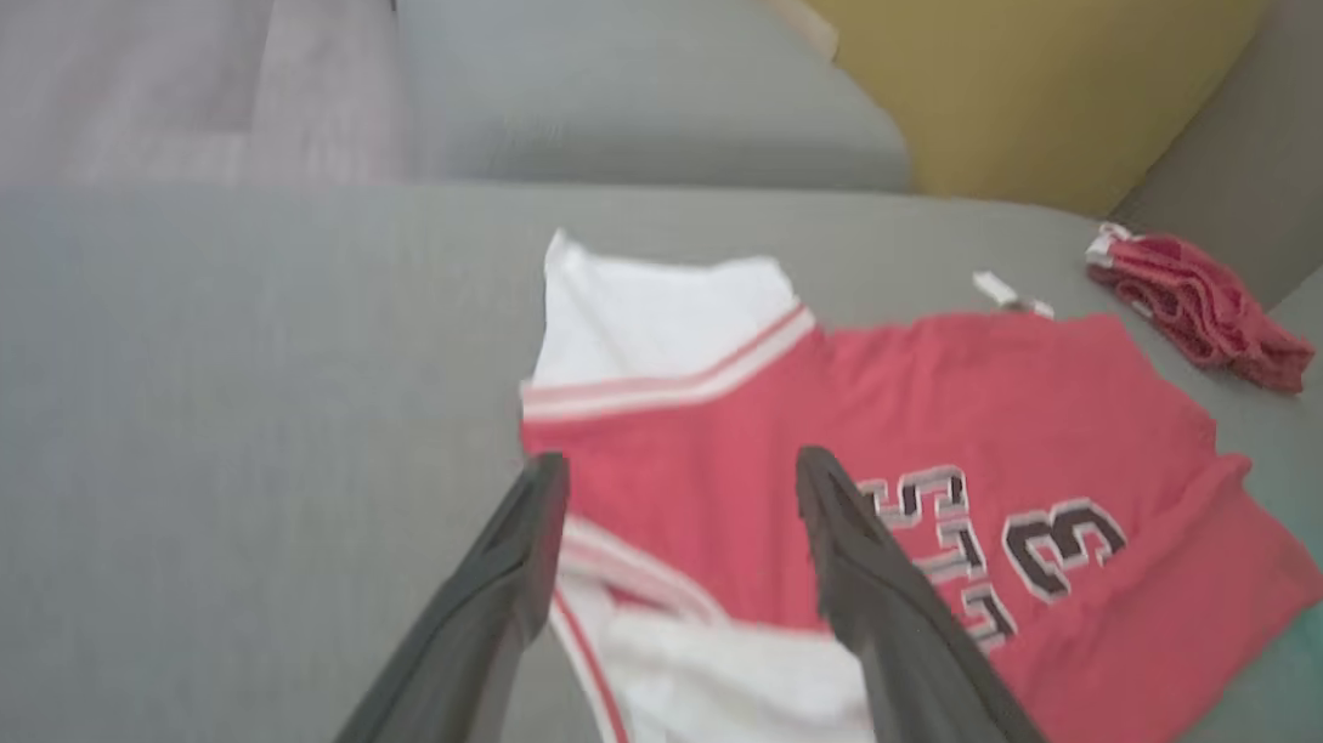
To look directly at the red garment at 1168,278, should a person sharing the camera's viewpoint turn left or right?
Answer: right
Is the claim 'the red garment at 1168,278 is not on the right side of the photo' correct?
Answer: no
